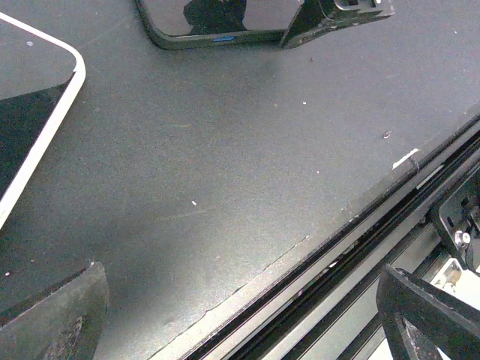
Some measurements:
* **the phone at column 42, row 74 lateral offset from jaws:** Left 11.3 centimetres.
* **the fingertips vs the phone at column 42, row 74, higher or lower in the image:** Lower.
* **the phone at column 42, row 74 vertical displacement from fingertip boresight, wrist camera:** Up 5.5 centimetres.
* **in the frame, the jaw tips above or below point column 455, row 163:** Below.
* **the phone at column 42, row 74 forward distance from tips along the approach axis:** 10.0 centimetres.
